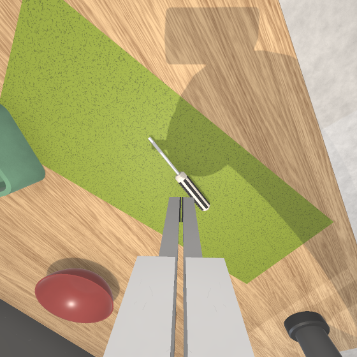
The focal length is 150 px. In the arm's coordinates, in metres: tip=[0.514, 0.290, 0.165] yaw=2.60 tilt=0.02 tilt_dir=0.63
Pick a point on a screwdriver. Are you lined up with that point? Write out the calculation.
Screwdriver: pixel (186, 183)
Going straight down, the gripper lands at: (182, 176)
Offset right in the picture ≈ 0.006 m
Offset up in the picture ≈ -0.010 m
Picture right, in the arm's axes = (cos(yaw), sin(yaw)) = (cos(2.60), sin(2.60)) = (-0.857, 0.516)
Picture up, in the arm's axes = (-sin(yaw), cos(yaw)) = (-0.516, -0.857)
Move = offset right × picture right + offset up × picture up = 0.006 × (-0.857, 0.516) + (-0.010) × (-0.516, -0.857) = (0.000, 0.012) m
New position = tip + move = (0.514, 0.290) + (0.000, 0.012) = (0.514, 0.302) m
Length of the move = √(0.000² + 0.012²) = 0.012 m
Lined up (within 0.02 m)? 0.012 < 0.02, so yes
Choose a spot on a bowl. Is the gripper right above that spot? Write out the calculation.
Bowl: pixel (76, 295)
Going straight down, the gripper lands at: (182, 176)
Offset right in the picture ≈ -0.243 m
Offset up in the picture ≈ -0.305 m
Picture right, in the arm's axes = (cos(yaw), sin(yaw)) = (cos(2.60), sin(2.60)) = (-0.857, 0.516)
Picture up, in the arm's axes = (-sin(yaw), cos(yaw)) = (-0.516, -0.857)
Move = offset right × picture right + offset up × picture up = -0.243 × (-0.857, 0.516) + (-0.305) × (-0.516, -0.857) = (0.366, 0.136) m
New position = tip + move = (0.514, 0.290) + (0.366, 0.136) = (0.880, 0.426) m
Length of the move = √(0.366² + 0.136²) = 0.390 m
Lined up (within 0.02 m)? 0.390 ≥ 0.02, so no
